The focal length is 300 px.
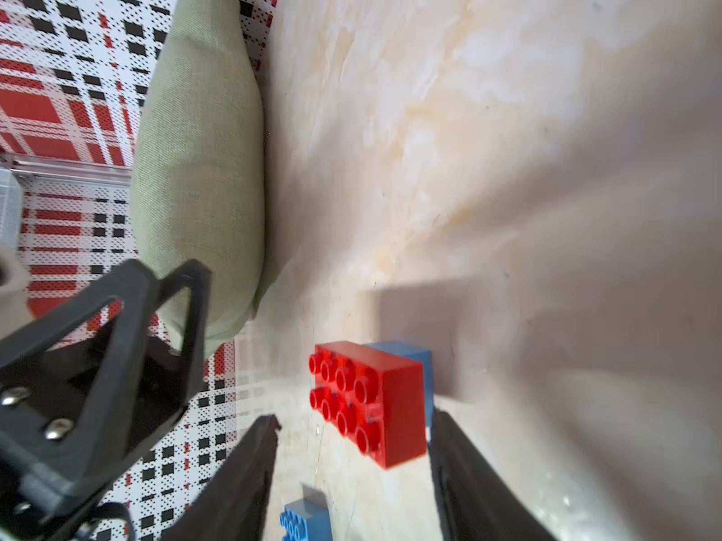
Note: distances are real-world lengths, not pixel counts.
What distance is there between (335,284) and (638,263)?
0.174 m

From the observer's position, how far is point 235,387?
2.200 ft

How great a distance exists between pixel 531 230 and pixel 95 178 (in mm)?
866

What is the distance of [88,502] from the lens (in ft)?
0.419

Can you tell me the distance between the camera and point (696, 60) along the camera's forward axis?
0.234 ft

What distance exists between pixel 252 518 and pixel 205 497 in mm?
22

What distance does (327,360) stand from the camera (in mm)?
145

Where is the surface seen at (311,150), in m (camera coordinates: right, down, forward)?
(-0.046, -0.104, 0.276)

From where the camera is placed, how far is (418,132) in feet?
0.495

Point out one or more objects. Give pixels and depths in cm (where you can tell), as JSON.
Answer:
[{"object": "green pillow", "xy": [198, 164], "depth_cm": 29.8}, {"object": "light blue brick", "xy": [429, 382]}]

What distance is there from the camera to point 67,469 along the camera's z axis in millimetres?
113

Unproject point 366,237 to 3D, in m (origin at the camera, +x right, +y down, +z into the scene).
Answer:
(0.003, -0.020, 0.193)

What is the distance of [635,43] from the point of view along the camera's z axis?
0.264 ft

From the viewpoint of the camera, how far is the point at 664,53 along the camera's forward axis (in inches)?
2.99

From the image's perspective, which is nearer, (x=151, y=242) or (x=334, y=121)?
(x=334, y=121)

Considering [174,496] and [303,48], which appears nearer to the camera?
[303,48]

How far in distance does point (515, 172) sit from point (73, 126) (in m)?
0.765

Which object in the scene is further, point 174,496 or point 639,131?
point 174,496
